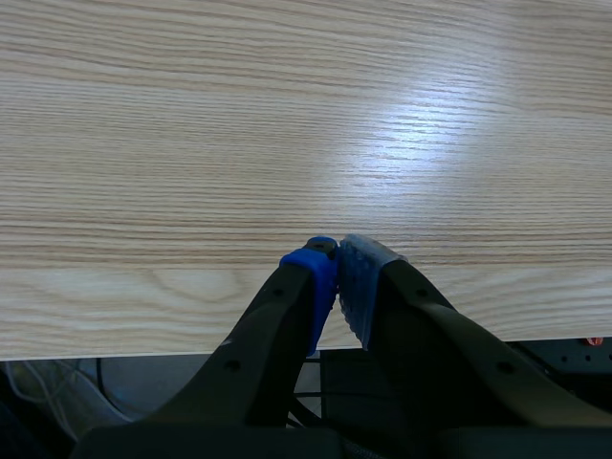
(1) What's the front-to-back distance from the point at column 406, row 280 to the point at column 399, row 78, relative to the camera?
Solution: 4.0 in
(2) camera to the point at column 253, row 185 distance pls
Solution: 6.7 in
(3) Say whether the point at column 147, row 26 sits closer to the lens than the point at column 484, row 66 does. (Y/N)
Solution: Y
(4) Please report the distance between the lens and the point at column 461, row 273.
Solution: 7.0 in
